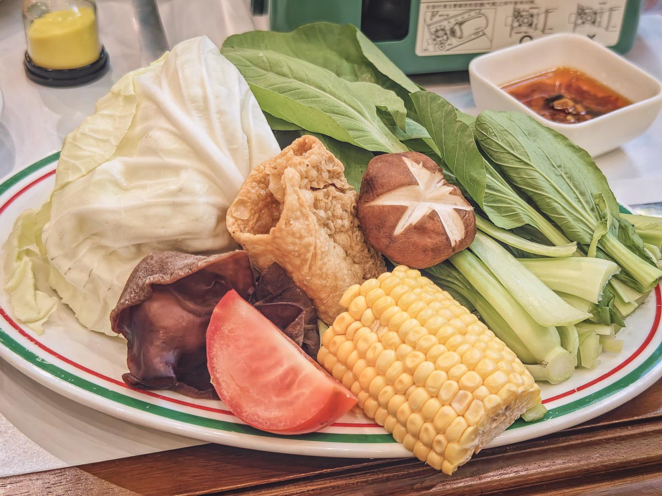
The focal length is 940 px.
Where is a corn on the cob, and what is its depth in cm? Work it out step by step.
Location: (426, 367)
Edge pixels: (341, 300), (502, 430)
Size in pixels = sqrt((502 - 341)^2 + (430 - 300)^2) = 207 px
Real size: about 7.6 cm
Distance from the camera = focal length * real size / size in pixels = 940 * 7.6 / 207 = 34.5 cm
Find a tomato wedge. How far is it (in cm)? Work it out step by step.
Location: (268, 373)
Edge pixels: (211, 321), (325, 425)
Size in pixels = sqrt((325 - 211)^2 + (425 - 321)^2) = 154 px
Real size: about 5.7 cm
Distance from the camera = focal length * real size / size in pixels = 940 * 5.7 / 154 = 34.8 cm
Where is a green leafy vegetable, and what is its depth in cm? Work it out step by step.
Location: (311, 98)
Edge pixels: (224, 50), (406, 150)
Size in pixels = sqrt((406 - 224)^2 + (150 - 50)^2) = 208 px
Real size: about 9.4 cm
Distance from the camera = focal length * real size / size in pixels = 940 * 9.4 / 208 = 42.5 cm
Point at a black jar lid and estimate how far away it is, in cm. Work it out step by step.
Location: (67, 73)
Edge pixels: (27, 75), (107, 69)
Size in pixels = sqrt((107 - 27)^2 + (75 - 69)^2) = 80 px
Real size: about 4.9 cm
Distance from the camera = focal length * real size / size in pixels = 940 * 4.9 / 80 = 57.6 cm
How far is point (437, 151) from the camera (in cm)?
42.2
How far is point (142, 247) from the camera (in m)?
0.383
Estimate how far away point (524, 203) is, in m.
0.413
